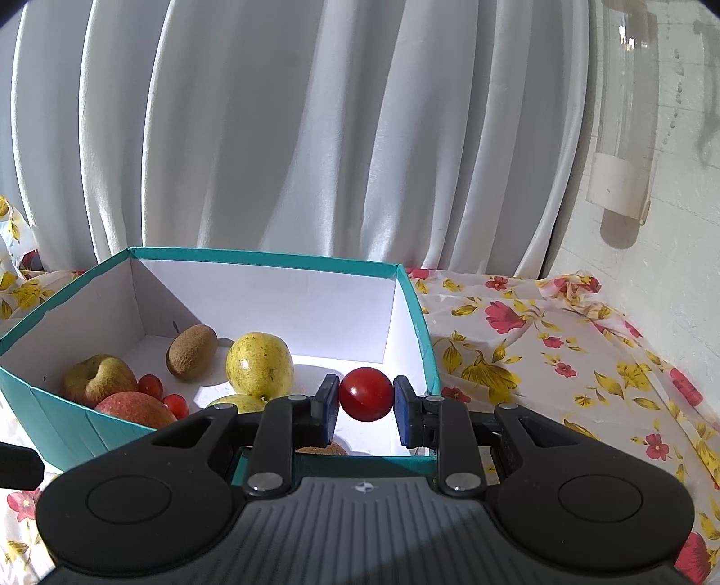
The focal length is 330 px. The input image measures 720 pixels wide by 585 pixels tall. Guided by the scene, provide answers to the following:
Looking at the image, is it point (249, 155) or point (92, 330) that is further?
point (249, 155)

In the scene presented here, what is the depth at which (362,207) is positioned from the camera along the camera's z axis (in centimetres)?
50.0

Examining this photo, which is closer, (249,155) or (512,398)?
(512,398)

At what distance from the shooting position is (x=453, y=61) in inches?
14.89

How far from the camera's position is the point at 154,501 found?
4.3 cm

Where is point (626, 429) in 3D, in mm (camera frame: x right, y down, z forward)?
(278, 134, 255)

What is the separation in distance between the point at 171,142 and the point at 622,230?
696mm

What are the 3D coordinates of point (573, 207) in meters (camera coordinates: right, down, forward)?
(0.394, -0.181, 0.525)

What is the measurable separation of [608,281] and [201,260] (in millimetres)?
591

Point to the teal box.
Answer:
(59,425)

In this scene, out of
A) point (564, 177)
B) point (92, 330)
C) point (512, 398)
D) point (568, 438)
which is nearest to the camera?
point (568, 438)

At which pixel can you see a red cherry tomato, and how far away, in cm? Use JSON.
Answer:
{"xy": [365, 394], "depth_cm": 12.6}

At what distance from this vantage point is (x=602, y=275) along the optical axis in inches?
18.47

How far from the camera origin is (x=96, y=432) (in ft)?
0.365

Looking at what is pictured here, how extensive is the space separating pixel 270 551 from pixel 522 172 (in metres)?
0.607

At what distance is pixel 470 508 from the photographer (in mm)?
48

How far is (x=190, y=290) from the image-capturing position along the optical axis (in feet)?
1.004

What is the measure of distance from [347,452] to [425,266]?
0.384 m

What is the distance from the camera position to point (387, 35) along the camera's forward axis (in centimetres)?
36.8
